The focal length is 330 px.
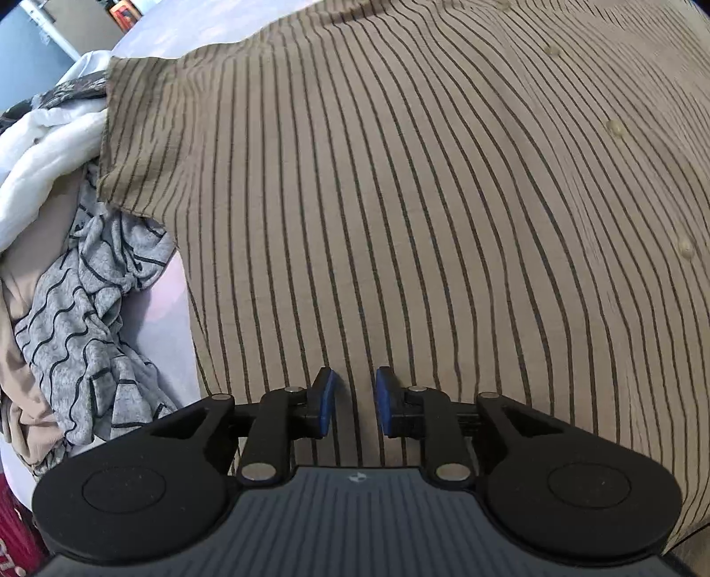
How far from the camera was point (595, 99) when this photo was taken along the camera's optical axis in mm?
169

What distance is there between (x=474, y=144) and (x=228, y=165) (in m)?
0.158

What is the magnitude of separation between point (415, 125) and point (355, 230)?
0.083 m

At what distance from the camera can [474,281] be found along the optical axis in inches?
6.09

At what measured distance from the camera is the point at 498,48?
0.203m

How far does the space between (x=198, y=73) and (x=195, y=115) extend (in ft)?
0.192

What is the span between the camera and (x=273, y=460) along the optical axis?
0.209 ft

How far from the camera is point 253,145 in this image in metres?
0.202

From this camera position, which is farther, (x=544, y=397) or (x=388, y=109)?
(x=388, y=109)

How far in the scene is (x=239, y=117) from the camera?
205mm

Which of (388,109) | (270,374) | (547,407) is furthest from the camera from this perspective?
(388,109)

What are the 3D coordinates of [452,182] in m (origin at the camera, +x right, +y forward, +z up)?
(0.053, 0.171, 0.064)

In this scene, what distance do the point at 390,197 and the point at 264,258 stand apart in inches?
3.09

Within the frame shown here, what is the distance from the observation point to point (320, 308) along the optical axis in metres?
0.168

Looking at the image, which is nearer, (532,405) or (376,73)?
(532,405)

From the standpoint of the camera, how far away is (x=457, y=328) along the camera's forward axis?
0.152m

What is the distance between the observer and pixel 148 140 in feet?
0.694

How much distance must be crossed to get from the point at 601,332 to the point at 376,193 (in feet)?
0.464

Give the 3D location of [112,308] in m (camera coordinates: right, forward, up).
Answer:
(-0.165, 0.179, -0.007)

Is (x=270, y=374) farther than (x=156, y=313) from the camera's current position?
No

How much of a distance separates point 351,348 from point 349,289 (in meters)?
0.030

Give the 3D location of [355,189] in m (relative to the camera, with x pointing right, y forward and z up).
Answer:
(-0.001, 0.183, 0.062)

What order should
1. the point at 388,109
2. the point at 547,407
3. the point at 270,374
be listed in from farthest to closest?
1. the point at 388,109
2. the point at 270,374
3. the point at 547,407
